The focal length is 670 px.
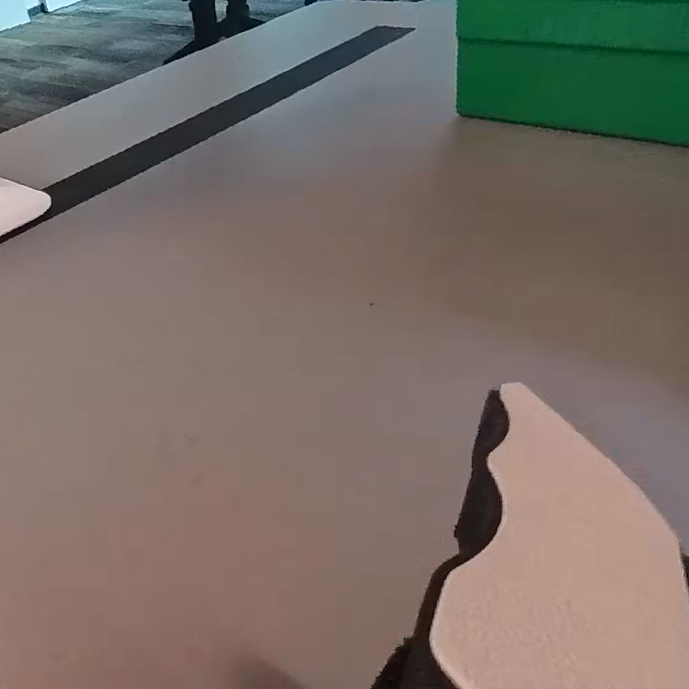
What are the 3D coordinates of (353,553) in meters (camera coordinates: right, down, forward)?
(0.001, 0.069, 0.217)

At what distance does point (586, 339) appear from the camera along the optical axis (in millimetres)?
312

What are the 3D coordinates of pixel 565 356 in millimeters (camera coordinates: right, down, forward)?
(84, 8, 303)

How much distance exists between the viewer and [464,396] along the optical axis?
28.2 cm

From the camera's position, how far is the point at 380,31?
73.8cm

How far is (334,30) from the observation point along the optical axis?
0.755 meters

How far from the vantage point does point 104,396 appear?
278 millimetres

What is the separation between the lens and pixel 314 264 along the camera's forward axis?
36.9 cm

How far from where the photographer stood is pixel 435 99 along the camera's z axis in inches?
22.26

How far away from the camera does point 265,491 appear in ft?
0.779

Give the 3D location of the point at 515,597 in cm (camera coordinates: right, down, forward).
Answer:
(1.9, 3.0, 8.0)

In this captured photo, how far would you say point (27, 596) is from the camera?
195 mm
